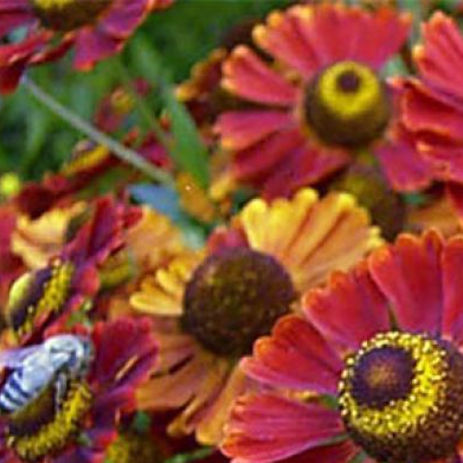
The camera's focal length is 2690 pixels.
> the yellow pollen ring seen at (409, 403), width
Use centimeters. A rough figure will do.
2 centimeters
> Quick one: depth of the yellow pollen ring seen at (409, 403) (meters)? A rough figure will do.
0.39 meters
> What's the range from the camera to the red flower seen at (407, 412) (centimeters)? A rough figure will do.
39 centimeters
